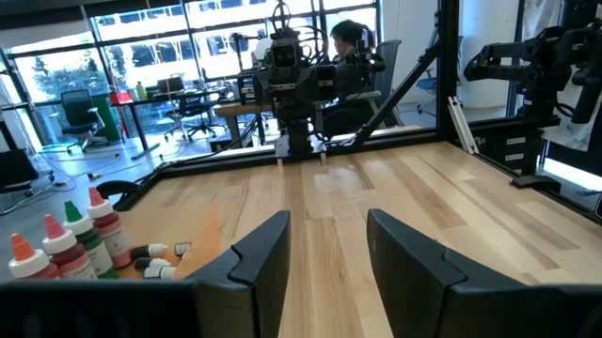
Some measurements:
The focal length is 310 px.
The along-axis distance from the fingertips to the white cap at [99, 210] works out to 25.5 centimeters.
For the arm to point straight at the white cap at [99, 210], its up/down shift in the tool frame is 12.6 centimeters down.
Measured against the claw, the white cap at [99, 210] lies left.
